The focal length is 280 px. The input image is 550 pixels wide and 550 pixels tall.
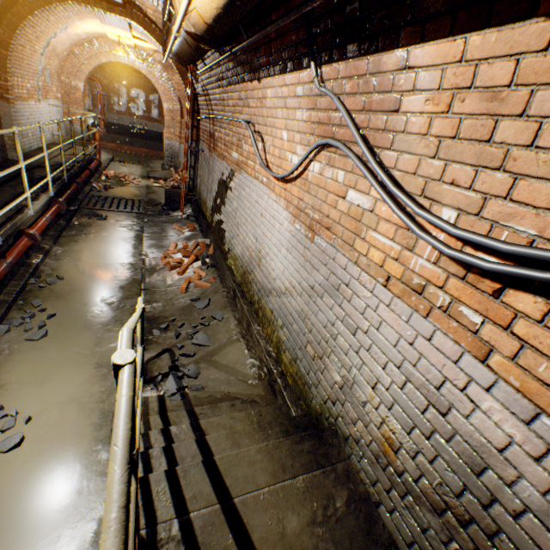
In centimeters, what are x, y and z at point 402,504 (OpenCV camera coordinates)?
(74, 133, 159)

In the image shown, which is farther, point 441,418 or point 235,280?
point 235,280

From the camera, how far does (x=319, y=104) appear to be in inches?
85.4

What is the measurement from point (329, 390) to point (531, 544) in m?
1.31

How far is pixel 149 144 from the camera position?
2358cm

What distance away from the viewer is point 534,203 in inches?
39.3

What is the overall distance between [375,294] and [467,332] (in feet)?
1.90

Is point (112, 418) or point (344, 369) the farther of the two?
point (112, 418)

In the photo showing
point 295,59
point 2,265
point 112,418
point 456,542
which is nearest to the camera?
point 456,542

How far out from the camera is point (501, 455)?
114 centimetres

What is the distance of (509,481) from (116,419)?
1.49 meters

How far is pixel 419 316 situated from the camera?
58.2 inches

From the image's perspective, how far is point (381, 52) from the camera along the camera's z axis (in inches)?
58.7

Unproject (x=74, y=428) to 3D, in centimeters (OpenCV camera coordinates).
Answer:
(-200, 153, 273)

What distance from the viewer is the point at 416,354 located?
1501 mm

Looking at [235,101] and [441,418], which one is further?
[235,101]

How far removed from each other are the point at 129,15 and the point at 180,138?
6.88 m

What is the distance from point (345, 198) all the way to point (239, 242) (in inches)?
107

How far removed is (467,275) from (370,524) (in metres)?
1.63

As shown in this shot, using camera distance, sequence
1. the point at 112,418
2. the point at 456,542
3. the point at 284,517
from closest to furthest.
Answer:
the point at 456,542, the point at 284,517, the point at 112,418

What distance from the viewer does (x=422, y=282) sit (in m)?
1.45

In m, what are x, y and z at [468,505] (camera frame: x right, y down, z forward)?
(0.89, 1.06, 1.26)

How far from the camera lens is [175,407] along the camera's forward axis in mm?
2701
